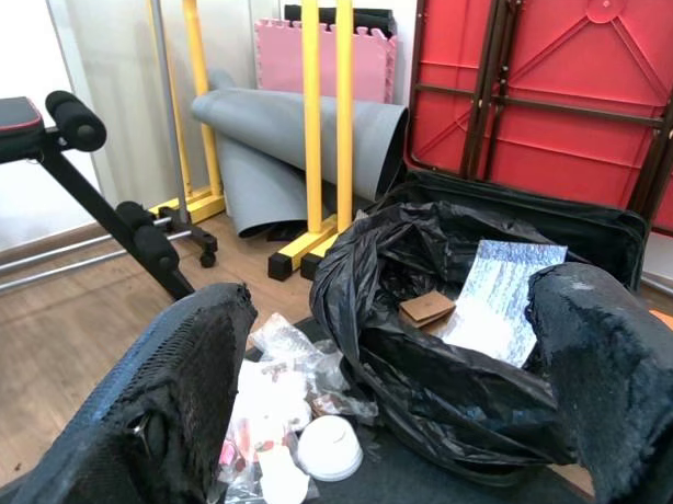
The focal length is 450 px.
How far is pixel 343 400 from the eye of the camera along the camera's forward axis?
0.75m

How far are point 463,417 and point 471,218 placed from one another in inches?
15.42

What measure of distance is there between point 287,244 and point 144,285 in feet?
1.36

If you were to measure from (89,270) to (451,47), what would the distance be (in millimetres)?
1130

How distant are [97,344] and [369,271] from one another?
63.4cm

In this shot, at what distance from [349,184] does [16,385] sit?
2.803ft

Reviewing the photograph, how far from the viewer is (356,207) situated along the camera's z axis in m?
1.37

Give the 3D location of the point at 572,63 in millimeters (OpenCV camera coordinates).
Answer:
(516, -414, 965)

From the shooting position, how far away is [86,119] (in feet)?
2.31

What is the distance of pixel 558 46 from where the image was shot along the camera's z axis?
971mm

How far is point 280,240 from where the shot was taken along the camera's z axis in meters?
1.38

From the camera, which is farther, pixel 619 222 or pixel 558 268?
pixel 619 222

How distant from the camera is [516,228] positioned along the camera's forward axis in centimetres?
83.2

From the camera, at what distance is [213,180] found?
150.1cm

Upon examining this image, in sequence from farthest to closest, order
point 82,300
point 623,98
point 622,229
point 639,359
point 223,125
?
point 223,125, point 82,300, point 623,98, point 622,229, point 639,359

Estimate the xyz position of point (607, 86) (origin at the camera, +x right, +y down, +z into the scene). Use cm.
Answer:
(57.7, -35.3, 93.7)

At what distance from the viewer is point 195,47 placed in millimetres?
1309

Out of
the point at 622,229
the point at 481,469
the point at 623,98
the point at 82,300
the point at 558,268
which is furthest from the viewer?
the point at 82,300

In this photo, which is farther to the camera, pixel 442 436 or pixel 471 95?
pixel 471 95

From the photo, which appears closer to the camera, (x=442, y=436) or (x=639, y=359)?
(x=639, y=359)

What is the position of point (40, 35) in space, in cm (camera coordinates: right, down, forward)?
(-72.9, -53.3, 110.4)

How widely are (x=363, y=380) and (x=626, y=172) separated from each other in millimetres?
749

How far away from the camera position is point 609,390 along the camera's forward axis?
0.230 feet
